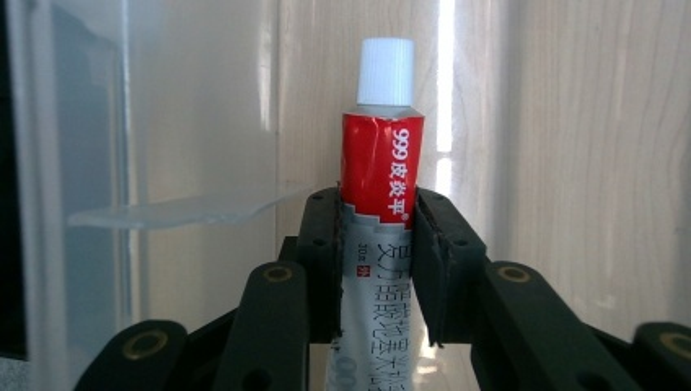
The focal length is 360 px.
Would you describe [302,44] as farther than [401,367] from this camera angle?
Yes

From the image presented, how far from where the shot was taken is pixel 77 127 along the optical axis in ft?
0.474

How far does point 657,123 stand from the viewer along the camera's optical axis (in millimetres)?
137

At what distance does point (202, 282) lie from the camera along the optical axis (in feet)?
0.491

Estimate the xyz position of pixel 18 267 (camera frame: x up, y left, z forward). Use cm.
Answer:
(-3.1, 13.9, 15.0)

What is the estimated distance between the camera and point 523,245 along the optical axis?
144mm

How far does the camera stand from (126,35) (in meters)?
0.140

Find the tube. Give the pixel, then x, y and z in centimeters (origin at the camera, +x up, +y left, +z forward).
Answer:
(380, 175), at (0.5, -0.9, 8.9)

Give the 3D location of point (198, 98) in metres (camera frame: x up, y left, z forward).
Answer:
(0.039, 0.059, 0.142)

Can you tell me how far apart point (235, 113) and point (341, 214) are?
74 millimetres

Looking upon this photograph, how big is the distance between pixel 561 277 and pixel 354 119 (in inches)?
4.54

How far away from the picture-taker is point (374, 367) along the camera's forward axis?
9.6cm

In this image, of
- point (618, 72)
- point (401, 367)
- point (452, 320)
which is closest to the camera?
point (452, 320)

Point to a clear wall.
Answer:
(74,163)

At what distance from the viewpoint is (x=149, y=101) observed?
143 mm

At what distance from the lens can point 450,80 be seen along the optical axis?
13.9cm

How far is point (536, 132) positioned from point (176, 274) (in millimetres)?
159

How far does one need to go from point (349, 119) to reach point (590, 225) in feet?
0.377
